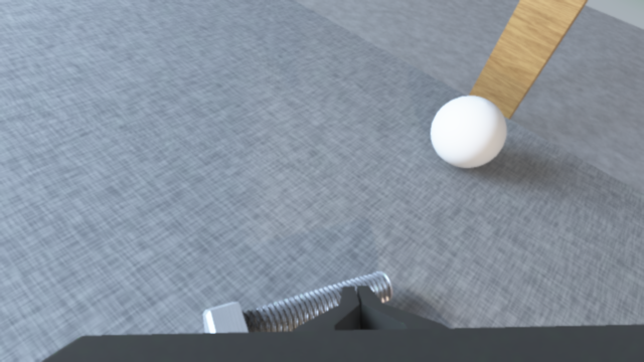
Give the depth of the ball at pixel <468, 132> relative to the camera.
343 millimeters

Need the farther of point <401, 3> and the bolt at pixel <290, 309> from the camera.
point <401, 3>

Out of point <250, 29> and point <137, 39>, which one is the farther away?
point <250, 29>

If I'm looking through this camera, how far away is point <225, 14>?
520 millimeters

